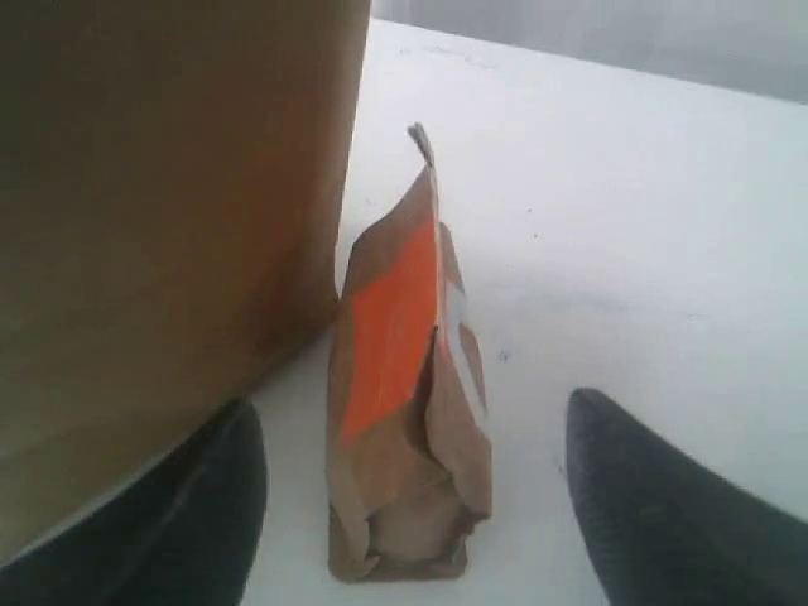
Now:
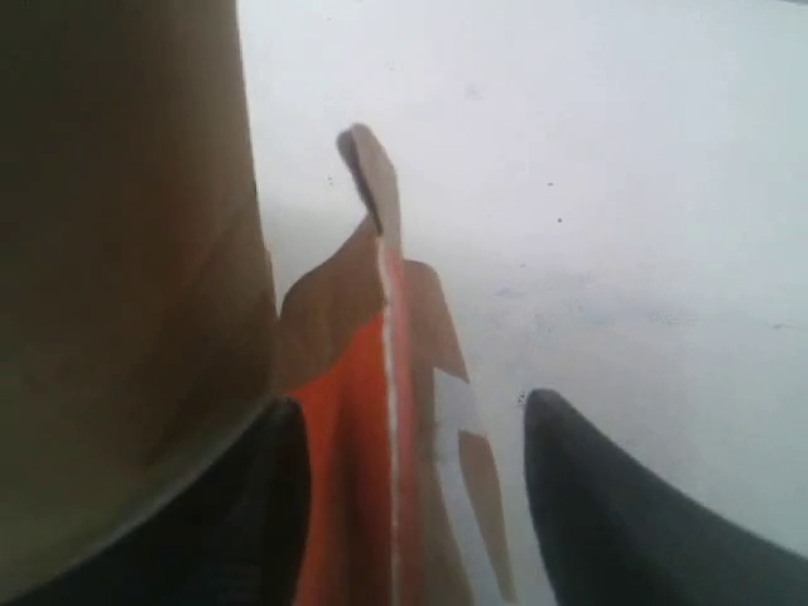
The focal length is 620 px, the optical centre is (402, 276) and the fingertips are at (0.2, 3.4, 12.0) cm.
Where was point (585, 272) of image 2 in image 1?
[553, 271]
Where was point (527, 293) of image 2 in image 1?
[510, 285]
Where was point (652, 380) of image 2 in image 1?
[598, 347]
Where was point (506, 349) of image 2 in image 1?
[493, 322]
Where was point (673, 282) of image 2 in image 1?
[617, 282]
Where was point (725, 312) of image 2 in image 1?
[654, 304]
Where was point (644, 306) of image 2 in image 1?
[595, 297]
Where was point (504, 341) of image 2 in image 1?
[492, 317]
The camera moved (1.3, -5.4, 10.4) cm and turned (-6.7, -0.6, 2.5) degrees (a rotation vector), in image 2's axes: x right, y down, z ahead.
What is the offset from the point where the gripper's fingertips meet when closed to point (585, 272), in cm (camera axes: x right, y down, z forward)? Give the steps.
Match in image 1: (553, 271)
Lens distortion: small
With the camera's turn undone = (553, 271) rotated by (6.7, 0.6, -2.5) degrees = (559, 191)
Shift in y = 191 − 272 = -81 px
Pixels from centre = 191 − 276 = -85 px
Depth = (focal length × move down − pixels from centre × move ahead) ÷ shift = (620 × (-5.4) − (-85) × 10.4) ÷ (-81) = (-3348 − (-884)) ÷ (-81) = -2464 ÷ (-81) = 30.4 cm
Right of the camera = (x − centre x) × depth ÷ focal length = (585 − 402) × 30.4 ÷ 620 = 9.0 cm
Down from the camera = (y − centre y) × depth ÷ focal length = (272 − 276) × 30.4 ÷ 620 = -0.2 cm
Offset = (right, down, depth) − fingertips = (9.0, -0.2, 30.4) − (0.2, 3.4, 12.0) = (8.8, -3.6, 18.4) cm
Is that point where the fingertips would close? no
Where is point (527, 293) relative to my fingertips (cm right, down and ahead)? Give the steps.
Match in image 1: (510, 285)
Lens distortion: small
With the camera's turn undone = (510, 285) rotated by (6.7, 0.6, -2.5) degrees = (516, 207)
Shift in y = 207 − 293 = -86 px
Pixels from centre = 207 − 276 = -69 px
Depth = (focal length × move down − pixels from centre × move ahead) ÷ shift = (620 × (-5.4) − (-69) × 10.4) ÷ (-86) = (-3348 − (-717.6)) ÷ (-86) = -2630.4 ÷ (-86) = 30.6 cm
Right of the camera = (x − centre x) × depth ÷ focal length = (527 − 402) × 30.6 ÷ 620 = 6.2 cm
Down from the camera = (y − centre y) × depth ÷ focal length = (293 − 276) × 30.6 ÷ 620 = 0.8 cm
Offset = (right, down, depth) − fingertips = (6.2, 0.8, 30.6) − (0.2, 3.4, 12.0) = (6.0, -2.6, 18.6) cm
Is that point where the fingertips would close? no
